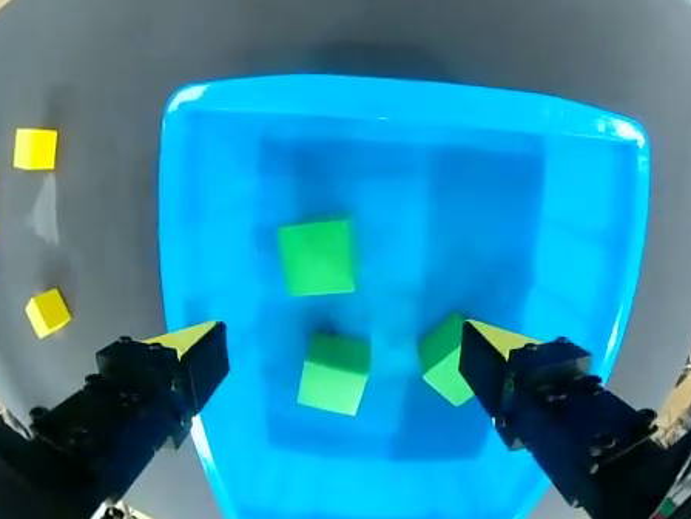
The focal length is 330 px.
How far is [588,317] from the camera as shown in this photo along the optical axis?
4.13 inches

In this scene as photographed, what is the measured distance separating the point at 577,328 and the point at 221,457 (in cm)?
17.5

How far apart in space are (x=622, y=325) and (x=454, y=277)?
0.09 m

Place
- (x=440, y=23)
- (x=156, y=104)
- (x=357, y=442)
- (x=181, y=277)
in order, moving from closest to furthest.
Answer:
(x=181, y=277)
(x=440, y=23)
(x=156, y=104)
(x=357, y=442)

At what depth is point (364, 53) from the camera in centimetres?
13.8

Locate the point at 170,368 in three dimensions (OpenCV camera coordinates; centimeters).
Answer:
(-4.6, 3.0, 7.5)

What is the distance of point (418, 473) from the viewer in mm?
198

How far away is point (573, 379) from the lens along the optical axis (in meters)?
0.06

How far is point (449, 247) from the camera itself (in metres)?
0.15

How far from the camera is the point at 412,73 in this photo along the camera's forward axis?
0.453 feet

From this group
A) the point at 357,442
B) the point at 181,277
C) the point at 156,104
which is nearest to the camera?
the point at 181,277

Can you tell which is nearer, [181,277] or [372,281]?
[181,277]

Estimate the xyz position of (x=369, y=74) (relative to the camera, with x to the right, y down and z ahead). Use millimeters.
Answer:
(11, -89, 141)

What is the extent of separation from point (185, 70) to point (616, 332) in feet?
0.81

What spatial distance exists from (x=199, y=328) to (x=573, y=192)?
15.8cm

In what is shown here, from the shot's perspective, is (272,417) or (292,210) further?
(272,417)

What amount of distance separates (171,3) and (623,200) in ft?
0.85

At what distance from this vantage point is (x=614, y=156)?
0.269ft

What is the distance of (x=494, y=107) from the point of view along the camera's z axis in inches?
2.96

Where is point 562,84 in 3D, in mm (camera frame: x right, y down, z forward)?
(118, -90, 128)

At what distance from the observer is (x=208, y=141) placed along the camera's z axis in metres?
0.11

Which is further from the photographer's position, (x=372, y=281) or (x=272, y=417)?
(x=272, y=417)

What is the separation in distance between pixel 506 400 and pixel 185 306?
111 millimetres
